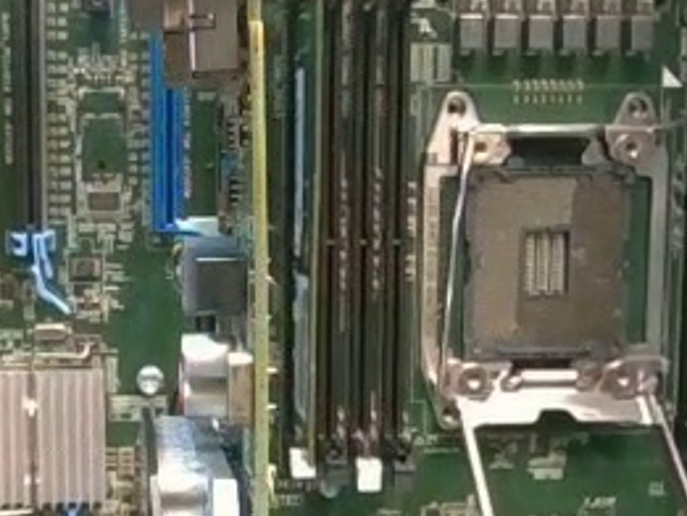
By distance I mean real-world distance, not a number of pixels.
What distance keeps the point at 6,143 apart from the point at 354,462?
0.142 m

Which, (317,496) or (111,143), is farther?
(317,496)

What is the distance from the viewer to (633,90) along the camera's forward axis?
0.337m

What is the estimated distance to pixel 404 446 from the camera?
321mm

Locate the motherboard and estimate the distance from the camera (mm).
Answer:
(77, 154), 303 mm

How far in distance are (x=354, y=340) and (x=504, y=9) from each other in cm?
11.0

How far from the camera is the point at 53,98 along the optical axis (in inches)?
11.84

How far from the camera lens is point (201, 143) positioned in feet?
1.014

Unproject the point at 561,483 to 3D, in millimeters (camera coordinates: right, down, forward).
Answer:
(67, 71, 344)

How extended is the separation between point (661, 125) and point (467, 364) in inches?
3.62

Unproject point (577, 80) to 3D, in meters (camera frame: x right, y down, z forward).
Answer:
(0.069, -0.054, 0.333)

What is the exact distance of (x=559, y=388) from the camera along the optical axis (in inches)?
13.06

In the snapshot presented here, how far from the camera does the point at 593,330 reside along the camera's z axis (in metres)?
0.338

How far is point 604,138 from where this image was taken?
0.332 meters

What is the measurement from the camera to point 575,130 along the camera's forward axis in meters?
0.331

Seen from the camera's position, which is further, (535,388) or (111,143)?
(535,388)

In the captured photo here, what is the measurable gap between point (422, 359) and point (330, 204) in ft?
0.184
